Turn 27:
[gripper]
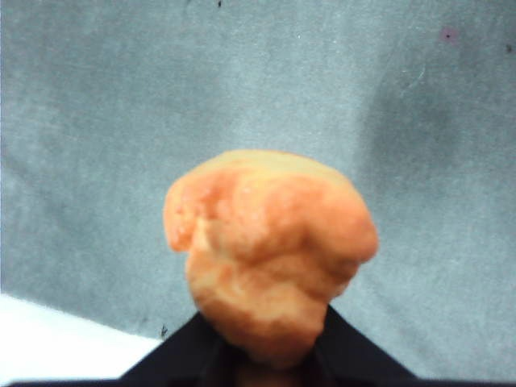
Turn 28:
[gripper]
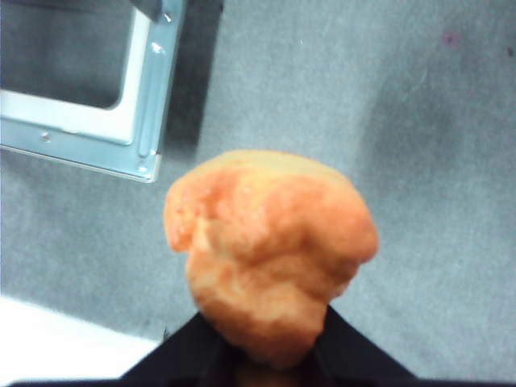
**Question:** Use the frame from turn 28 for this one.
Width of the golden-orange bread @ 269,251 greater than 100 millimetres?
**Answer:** No

